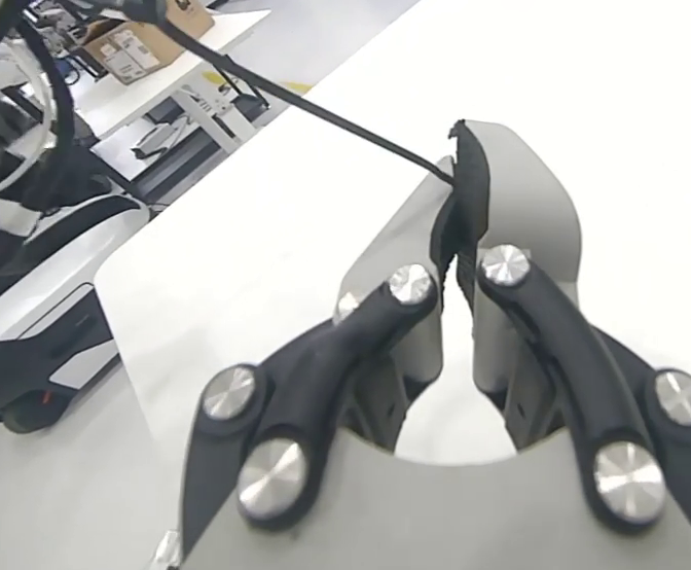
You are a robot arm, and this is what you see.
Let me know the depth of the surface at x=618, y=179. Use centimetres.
It's about 23 cm away.
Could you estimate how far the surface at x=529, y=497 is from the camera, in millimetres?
65 mm.
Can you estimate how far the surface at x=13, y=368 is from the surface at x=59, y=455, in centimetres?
About 29 cm apart.
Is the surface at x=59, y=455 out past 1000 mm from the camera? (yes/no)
yes
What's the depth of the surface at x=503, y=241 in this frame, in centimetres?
9 cm.
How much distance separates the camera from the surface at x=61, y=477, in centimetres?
It's 168 cm away.
